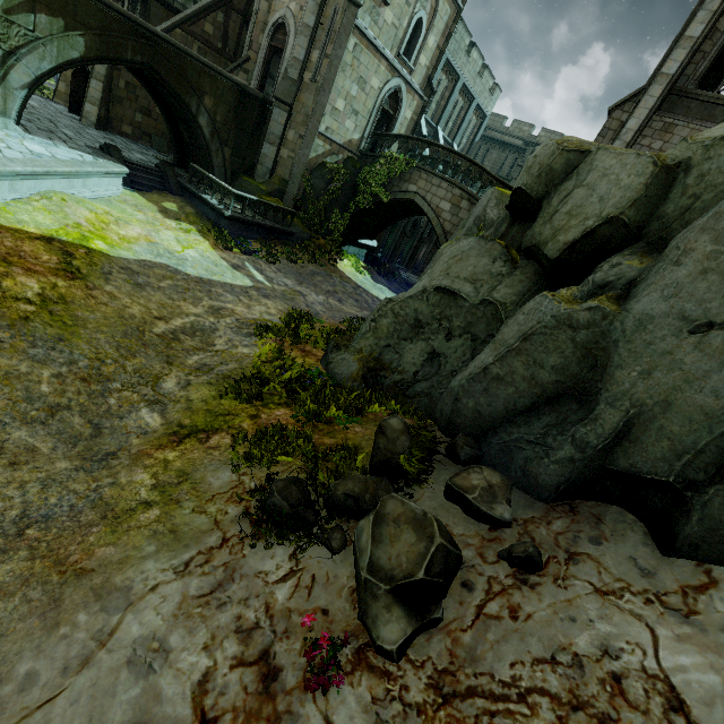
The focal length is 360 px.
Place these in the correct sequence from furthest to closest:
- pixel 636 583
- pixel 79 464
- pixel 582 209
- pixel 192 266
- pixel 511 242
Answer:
pixel 192 266, pixel 511 242, pixel 582 209, pixel 79 464, pixel 636 583

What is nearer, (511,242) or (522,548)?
(522,548)

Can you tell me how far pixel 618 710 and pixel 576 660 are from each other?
1.16 feet

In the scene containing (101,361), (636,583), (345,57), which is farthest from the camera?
(345,57)

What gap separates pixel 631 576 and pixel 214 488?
4.85 m

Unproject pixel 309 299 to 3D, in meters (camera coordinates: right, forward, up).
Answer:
(-2.18, 15.00, 2.60)

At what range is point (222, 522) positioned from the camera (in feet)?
14.5

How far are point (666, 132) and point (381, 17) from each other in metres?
13.9

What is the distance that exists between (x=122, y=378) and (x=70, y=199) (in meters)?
8.25

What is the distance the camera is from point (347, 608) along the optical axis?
3.52 meters

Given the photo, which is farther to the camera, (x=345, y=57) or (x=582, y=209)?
(x=345, y=57)

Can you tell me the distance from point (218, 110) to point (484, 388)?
61.0 feet

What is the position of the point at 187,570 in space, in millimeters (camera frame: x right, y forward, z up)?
(-1858, 3848, -2218)

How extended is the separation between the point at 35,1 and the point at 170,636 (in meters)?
18.1

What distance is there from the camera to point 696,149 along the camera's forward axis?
15.6 feet

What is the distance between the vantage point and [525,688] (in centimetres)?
288

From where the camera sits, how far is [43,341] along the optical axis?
250 inches

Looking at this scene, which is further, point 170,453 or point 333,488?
point 170,453

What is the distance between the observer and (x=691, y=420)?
3.56 m

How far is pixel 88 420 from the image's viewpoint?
585cm

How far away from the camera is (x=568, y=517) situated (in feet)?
13.7

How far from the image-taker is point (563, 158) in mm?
6543

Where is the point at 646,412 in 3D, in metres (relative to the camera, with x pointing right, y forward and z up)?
(3.04, 3.86, -0.54)
